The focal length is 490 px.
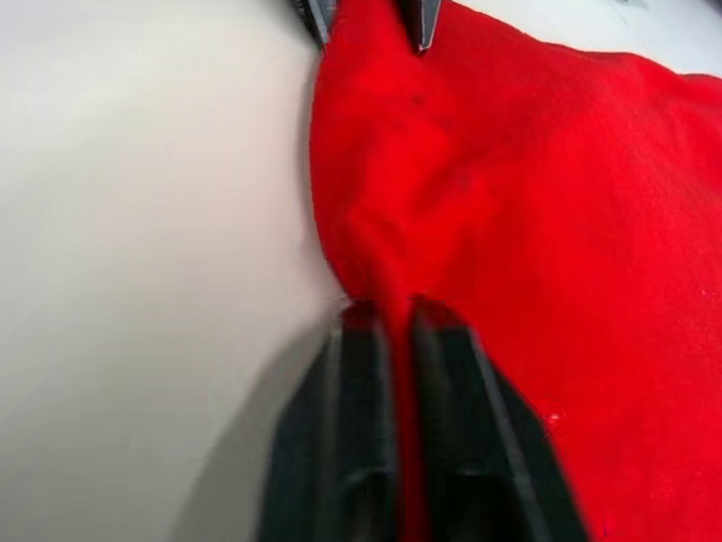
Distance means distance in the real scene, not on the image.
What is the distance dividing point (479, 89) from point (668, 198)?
0.074 metres

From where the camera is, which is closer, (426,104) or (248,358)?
(248,358)

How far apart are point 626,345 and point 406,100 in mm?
85

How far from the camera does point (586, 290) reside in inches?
4.76

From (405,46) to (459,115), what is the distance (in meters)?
0.028

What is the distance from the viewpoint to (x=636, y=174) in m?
0.156

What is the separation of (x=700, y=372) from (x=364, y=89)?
11.6cm

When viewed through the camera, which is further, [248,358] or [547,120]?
[547,120]

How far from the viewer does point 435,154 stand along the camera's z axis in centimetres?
12.6

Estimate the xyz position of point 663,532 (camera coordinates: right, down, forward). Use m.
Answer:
(0.061, 0.052, 0.094)

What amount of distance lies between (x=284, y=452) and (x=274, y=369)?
0.097ft

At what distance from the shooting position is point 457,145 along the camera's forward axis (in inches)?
5.25

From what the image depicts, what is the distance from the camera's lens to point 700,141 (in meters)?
0.197

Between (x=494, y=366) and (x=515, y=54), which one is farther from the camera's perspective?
(x=515, y=54)

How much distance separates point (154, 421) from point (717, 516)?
117mm

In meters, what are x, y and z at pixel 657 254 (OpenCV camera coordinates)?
(0.088, -0.005, 0.141)

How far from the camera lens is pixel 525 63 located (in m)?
0.159

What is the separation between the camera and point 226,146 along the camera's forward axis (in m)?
0.113

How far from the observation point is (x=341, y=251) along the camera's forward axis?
0.329ft

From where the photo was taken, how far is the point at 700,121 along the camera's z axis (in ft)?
0.660

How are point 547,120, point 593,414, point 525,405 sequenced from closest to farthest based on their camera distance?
point 525,405 → point 593,414 → point 547,120

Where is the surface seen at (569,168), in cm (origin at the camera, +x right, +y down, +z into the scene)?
(6.2, -3.0, 14.2)

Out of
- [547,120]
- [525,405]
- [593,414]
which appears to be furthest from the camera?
[547,120]
